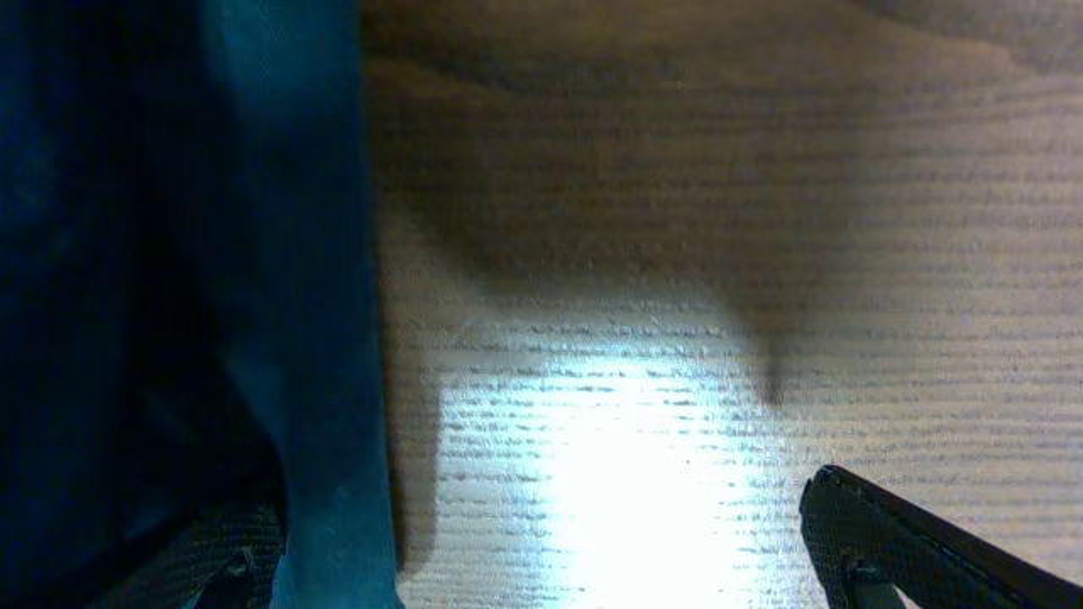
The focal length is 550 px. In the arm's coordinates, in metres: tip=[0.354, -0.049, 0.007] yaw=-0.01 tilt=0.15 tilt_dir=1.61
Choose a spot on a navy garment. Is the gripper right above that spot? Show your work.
Navy garment: pixel (181, 141)
Spot straight below the gripper: (541, 441)
Offset right in the picture ≈ -0.062 m
Offset up in the picture ≈ 0.059 m
Picture right, in the arm's axes = (cos(yaw), sin(yaw)) = (cos(-0.01), sin(-0.01)) = (1.000, -0.010)
Picture up, in the arm's axes = (-sin(yaw), cos(yaw)) = (0.010, 1.000)
Move = offset right · picture right + offset up · picture up = -0.062 · (1.000, -0.010) + 0.059 · (0.010, 1.000) = (-0.061, 0.060) m
Target = tip + move = (0.354, -0.049) + (-0.061, 0.060) = (0.293, 0.011) m
Length of the move = √((-0.061)² + 0.060²) = 0.086 m
Lined up (within 0.02 m)? 0.086 ≥ 0.02, so no
